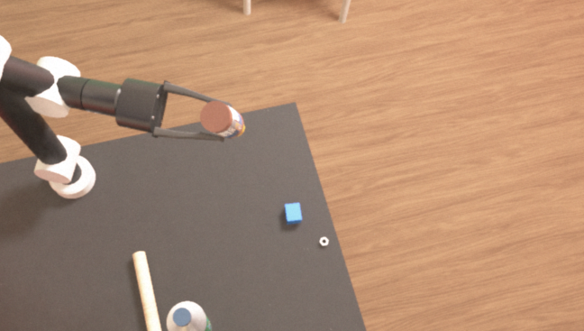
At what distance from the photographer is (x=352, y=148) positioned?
6.256 ft

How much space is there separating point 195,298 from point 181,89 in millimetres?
459

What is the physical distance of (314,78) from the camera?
2016mm

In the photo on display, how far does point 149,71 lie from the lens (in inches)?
77.96

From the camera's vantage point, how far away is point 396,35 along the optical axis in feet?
6.953

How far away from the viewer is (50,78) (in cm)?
84.0

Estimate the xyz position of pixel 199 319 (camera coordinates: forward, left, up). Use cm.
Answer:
(89.8, 15.9, -26.5)

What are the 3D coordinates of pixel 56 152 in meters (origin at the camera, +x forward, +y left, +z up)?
(0.988, 0.445, 0.024)

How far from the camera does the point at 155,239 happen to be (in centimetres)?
110.9

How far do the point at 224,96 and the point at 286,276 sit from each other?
3.343 ft

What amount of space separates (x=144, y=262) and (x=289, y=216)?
314 mm

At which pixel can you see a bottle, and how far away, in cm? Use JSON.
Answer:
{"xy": [222, 120], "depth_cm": 76.2}

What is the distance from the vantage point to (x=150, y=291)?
3.429 feet

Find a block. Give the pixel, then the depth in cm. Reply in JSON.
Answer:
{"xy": [293, 213], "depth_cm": 112.8}

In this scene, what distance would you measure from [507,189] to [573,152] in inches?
12.12

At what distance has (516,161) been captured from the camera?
6.325ft
